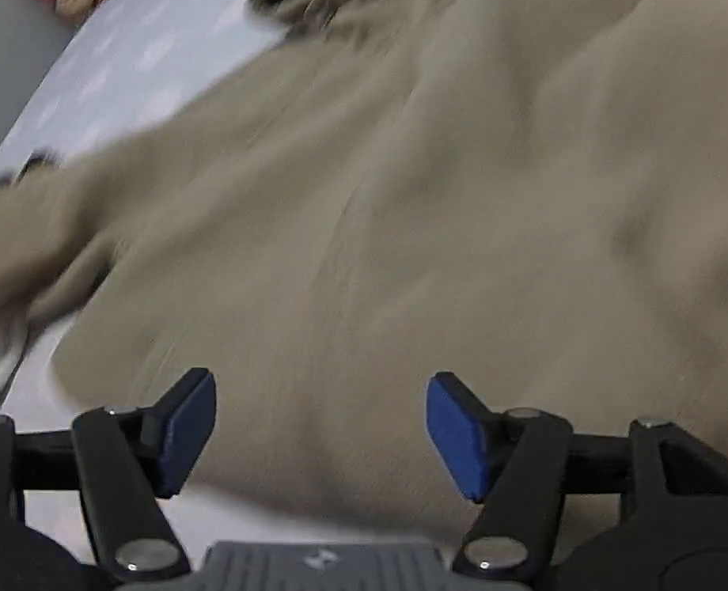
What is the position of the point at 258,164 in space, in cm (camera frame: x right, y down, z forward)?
(-7.7, -9.5, 42.7)

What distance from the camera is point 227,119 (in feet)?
1.708

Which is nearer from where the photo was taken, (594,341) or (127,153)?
(594,341)

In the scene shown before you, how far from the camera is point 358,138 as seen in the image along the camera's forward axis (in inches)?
15.93

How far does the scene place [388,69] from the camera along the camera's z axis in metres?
0.429

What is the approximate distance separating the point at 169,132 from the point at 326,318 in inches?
14.34

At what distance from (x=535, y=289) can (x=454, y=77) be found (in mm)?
183

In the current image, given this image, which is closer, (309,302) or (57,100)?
(309,302)

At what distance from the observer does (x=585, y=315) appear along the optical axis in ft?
0.653

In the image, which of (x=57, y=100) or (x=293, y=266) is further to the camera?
(x=57, y=100)

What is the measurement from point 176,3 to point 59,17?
4.760 feet

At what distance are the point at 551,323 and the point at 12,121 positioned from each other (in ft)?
6.770

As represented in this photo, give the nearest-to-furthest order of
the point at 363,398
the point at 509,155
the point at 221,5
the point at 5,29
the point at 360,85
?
the point at 363,398, the point at 509,155, the point at 360,85, the point at 221,5, the point at 5,29

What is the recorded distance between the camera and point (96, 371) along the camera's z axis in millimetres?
368

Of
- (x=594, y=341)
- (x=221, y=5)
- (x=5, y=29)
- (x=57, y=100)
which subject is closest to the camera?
(x=594, y=341)

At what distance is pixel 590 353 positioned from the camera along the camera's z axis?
0.622 feet

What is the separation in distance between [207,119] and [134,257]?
7.44 inches

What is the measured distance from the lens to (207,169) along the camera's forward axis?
47.9cm

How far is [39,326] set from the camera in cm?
54.1

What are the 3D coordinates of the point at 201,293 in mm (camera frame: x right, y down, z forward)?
(-103, -1, 372)

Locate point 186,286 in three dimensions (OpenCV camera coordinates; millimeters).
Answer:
(-117, -5, 383)

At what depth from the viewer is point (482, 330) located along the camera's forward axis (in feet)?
0.735

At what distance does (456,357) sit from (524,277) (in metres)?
0.041
